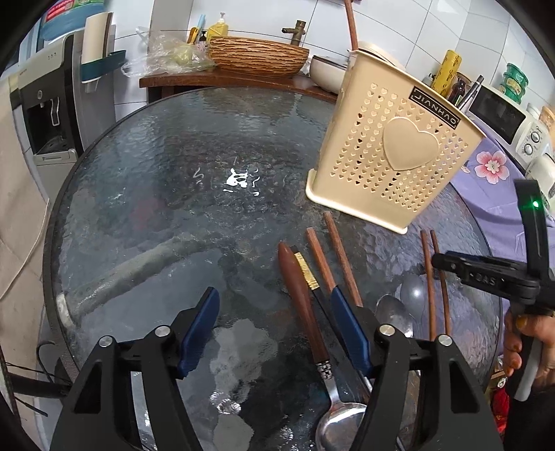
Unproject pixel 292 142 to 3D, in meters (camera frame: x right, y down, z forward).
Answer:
(0.023, -0.139, 0.303)

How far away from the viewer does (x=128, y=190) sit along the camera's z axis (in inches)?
7.02

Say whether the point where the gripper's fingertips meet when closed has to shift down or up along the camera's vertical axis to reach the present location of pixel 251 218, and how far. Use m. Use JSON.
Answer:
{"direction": "up", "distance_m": 0.049}

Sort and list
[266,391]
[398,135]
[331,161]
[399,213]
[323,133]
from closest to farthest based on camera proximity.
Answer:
[266,391]
[398,135]
[331,161]
[399,213]
[323,133]

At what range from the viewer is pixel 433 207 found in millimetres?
301

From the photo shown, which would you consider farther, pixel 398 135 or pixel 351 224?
pixel 351 224

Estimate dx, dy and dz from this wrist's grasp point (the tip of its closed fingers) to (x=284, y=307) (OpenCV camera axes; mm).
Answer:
(6, 18, 16)

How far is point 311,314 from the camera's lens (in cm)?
13.5

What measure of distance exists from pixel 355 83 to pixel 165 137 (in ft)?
0.830

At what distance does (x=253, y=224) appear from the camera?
187 millimetres

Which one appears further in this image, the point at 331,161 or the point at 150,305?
the point at 331,161

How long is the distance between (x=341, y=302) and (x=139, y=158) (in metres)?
0.264

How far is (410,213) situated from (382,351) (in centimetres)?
18.7

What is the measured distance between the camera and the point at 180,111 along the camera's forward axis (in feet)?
1.030

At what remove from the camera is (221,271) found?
0.153m

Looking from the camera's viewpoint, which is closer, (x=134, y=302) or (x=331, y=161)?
(x=134, y=302)

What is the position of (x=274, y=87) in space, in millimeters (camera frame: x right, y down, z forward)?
(-8, -471, 570)

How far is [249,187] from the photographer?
0.216 m

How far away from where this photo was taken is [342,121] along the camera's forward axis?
150 millimetres

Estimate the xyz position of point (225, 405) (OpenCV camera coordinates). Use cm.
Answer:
(-3.1, 10.5, 9.5)

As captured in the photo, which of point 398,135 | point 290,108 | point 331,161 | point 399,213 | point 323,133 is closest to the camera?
point 398,135

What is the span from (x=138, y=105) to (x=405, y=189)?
916 mm

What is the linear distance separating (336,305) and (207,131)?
0.943 ft

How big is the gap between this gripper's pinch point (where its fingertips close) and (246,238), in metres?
0.060

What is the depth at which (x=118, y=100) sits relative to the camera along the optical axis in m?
0.547

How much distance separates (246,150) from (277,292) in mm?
192

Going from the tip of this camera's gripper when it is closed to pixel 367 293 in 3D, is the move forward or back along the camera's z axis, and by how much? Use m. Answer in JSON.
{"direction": "forward", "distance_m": 0.037}
